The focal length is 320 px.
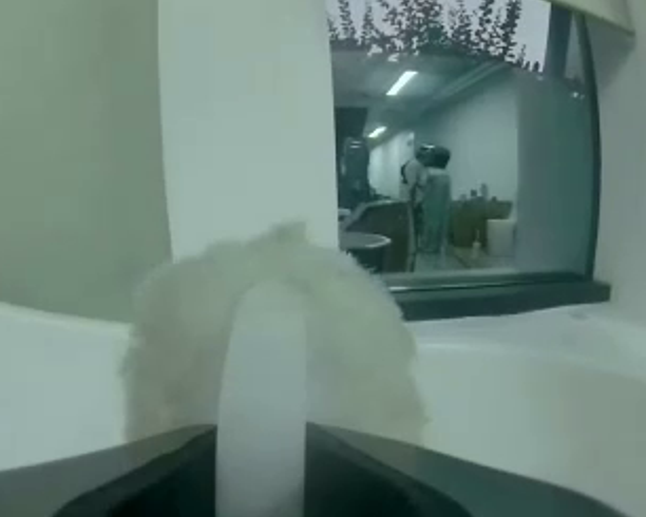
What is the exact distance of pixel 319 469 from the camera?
0.276 ft

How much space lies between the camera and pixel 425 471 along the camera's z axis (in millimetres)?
67

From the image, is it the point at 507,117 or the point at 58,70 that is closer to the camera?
the point at 58,70

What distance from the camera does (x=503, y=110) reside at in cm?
78.9

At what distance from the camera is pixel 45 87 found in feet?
1.453

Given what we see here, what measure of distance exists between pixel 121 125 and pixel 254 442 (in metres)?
0.601

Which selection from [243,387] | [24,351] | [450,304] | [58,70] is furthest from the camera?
[450,304]

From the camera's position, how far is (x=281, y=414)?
94 mm

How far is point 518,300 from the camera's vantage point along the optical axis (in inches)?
29.54

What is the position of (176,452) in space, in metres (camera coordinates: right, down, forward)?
(-0.039, 0.054, 0.074)

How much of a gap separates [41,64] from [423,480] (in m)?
0.811

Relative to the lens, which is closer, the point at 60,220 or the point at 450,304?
the point at 60,220

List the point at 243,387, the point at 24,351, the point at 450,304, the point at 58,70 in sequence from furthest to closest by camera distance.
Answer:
the point at 450,304, the point at 58,70, the point at 24,351, the point at 243,387

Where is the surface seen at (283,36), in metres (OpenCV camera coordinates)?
(-0.042, -0.270, 0.341)

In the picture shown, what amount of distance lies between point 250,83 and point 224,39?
0.066 meters

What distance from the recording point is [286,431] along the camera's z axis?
0.092 meters

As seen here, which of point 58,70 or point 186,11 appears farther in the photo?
point 58,70

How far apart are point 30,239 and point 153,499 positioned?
69.8 cm

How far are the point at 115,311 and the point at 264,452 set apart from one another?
59.5cm

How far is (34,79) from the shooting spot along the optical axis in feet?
1.427

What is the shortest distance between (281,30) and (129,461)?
429 mm

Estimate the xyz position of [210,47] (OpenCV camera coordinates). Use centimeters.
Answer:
(-13.3, -26.1, 33.5)

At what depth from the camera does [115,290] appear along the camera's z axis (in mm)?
533
